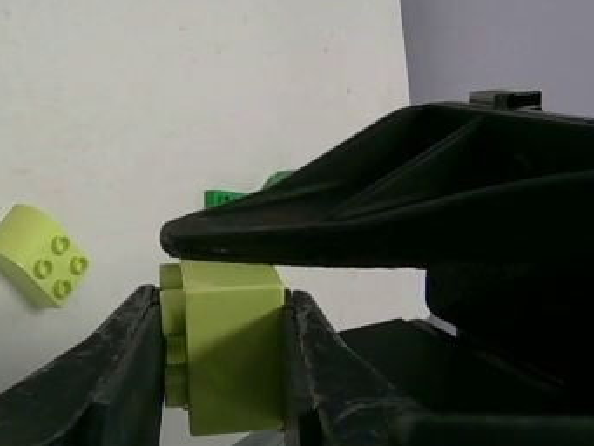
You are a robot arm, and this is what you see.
Between pixel [286, 412] and pixel [9, 206], how far is it?
Options: 28.6 cm | 17.7 cm
28.6 cm
Between pixel [68, 358] and pixel [70, 150], how far is it?
Options: 30.2 cm | 97.2 cm | 44.6 cm | 65.8 cm
30.2 cm
Between pixel [60, 25] and pixel [392, 337], how far is it?
Options: 13.4 cm | 28.8 cm | 61.9 cm
28.8 cm
Would pixel [68, 358] be more than 20 cm from the camera in this shot?
Options: No | Yes
No
